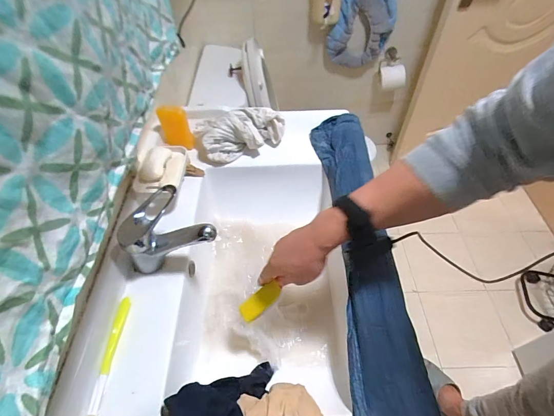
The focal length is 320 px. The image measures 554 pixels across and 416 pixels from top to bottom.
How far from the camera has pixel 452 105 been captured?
61.93 inches

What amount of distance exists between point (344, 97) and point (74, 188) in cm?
176.6

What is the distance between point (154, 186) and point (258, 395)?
40.6 cm

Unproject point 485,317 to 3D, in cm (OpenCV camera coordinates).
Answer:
(89.5, 47.1, 136.1)

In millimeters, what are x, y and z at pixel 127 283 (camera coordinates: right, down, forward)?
(-249, 125, 526)

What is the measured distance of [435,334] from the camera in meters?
1.288

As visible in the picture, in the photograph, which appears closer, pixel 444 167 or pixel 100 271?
pixel 444 167

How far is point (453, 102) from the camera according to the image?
1.564 m

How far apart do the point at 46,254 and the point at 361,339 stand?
0.422 m

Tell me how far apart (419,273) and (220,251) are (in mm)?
1083

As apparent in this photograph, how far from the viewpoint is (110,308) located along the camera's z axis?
0.477 metres

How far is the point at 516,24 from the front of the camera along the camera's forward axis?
51.59 inches

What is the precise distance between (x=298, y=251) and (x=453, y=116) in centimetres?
152.8

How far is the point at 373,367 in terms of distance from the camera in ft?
1.460

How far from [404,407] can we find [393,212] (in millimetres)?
250

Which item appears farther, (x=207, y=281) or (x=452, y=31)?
(x=452, y=31)

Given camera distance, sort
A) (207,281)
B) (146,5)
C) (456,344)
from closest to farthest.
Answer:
(146,5) → (207,281) → (456,344)

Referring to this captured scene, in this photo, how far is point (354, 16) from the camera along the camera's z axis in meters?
1.420

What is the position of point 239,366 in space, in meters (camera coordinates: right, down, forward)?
(-0.068, 0.284, 0.568)

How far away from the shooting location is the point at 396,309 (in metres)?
0.469

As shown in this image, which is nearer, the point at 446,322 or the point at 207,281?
the point at 207,281

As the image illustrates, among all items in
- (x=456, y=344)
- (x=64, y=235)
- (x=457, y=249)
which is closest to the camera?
(x=64, y=235)

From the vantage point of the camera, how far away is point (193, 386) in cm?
43.9
